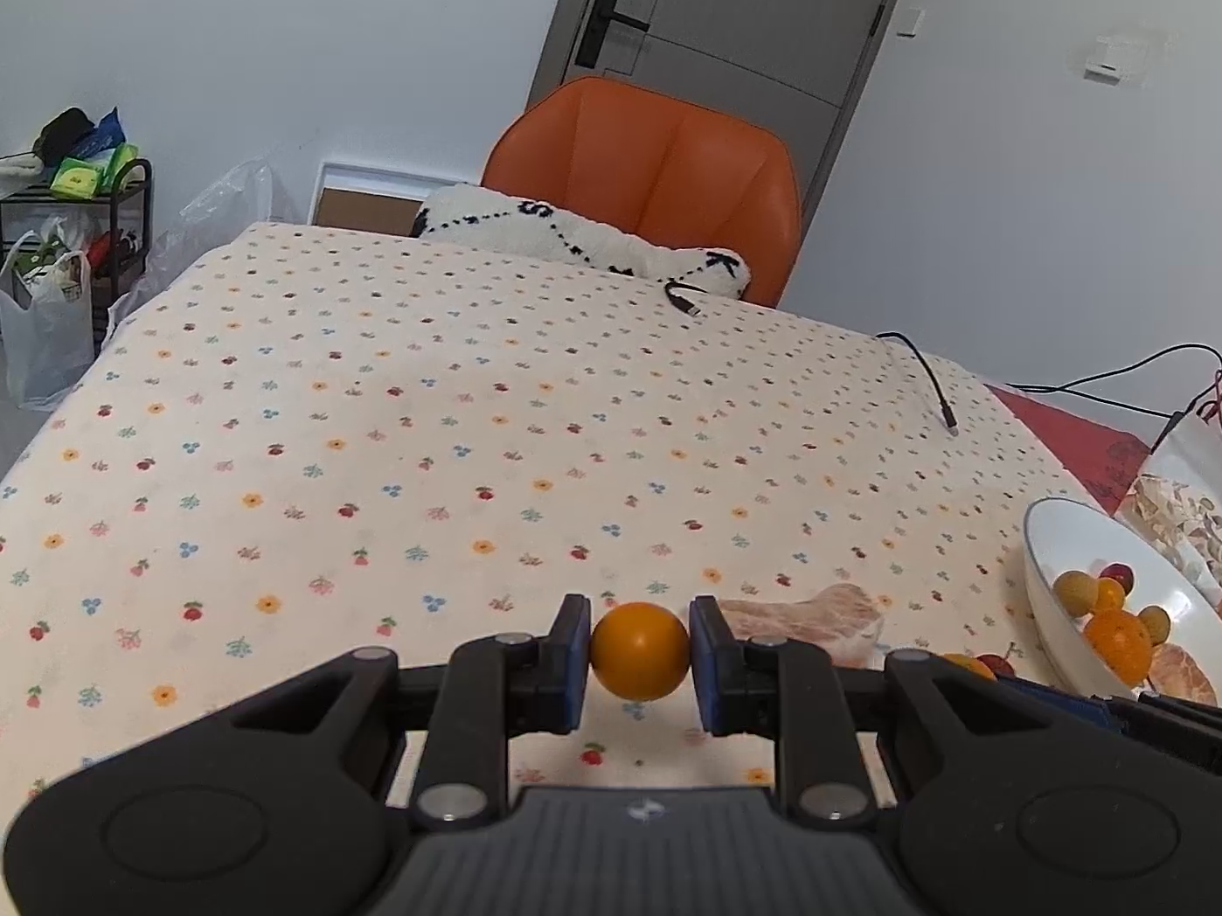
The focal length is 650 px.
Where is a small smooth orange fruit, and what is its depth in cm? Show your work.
Location: (641, 650)
Edge pixels: (639, 601), (639, 702)
Size in pixels = 702 - 601 = 101 px
Real size: about 2.2 cm
Depth = focal length * real size / size in pixels = 650 * 2.2 / 101 = 14.2 cm
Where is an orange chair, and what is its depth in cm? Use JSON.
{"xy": [651, 170], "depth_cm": 94.5}
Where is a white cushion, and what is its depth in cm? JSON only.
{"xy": [579, 237], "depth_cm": 86.6}
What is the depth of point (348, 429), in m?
0.260
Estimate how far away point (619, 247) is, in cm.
88.3
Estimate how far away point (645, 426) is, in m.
0.343
